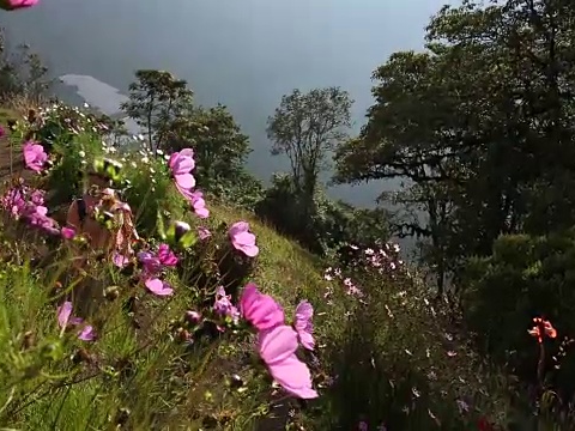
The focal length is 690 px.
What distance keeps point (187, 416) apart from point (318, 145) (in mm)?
21402

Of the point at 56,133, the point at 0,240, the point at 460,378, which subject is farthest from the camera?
the point at 56,133

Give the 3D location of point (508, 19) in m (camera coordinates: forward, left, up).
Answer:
(9.85, -3.19, 2.83)

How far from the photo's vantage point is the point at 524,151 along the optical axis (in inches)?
366

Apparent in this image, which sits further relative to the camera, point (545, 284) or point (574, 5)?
point (574, 5)

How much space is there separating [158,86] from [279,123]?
4.06 meters

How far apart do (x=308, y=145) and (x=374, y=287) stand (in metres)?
18.6

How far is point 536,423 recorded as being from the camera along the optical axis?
2469 millimetres

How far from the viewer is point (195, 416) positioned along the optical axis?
3.86ft

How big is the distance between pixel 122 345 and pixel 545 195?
6.95m

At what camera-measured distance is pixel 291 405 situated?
2640 mm

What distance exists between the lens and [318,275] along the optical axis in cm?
827

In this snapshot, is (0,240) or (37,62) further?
(37,62)

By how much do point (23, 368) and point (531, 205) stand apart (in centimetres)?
799

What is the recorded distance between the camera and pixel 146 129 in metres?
23.1

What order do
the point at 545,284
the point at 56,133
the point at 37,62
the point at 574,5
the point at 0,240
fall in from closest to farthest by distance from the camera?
the point at 0,240 < the point at 545,284 < the point at 56,133 < the point at 574,5 < the point at 37,62

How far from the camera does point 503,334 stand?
4042 mm

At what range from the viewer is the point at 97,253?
968 mm

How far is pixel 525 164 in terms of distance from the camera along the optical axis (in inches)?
357

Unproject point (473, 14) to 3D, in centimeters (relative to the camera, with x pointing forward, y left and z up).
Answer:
(1033, -281, 303)

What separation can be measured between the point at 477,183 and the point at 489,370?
643cm

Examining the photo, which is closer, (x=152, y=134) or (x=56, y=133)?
(x=56, y=133)

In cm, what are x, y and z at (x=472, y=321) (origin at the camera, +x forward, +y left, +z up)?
(431, -117, -67)
